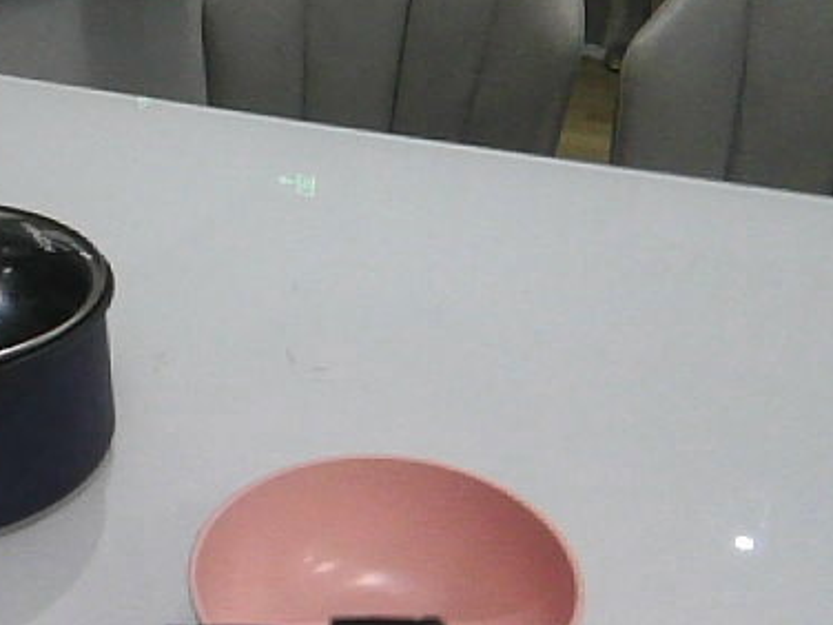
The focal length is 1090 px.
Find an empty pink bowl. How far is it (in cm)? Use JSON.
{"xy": [386, 555], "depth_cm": 43.7}
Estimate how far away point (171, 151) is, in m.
0.90
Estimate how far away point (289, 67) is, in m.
1.41
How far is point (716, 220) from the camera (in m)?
0.78
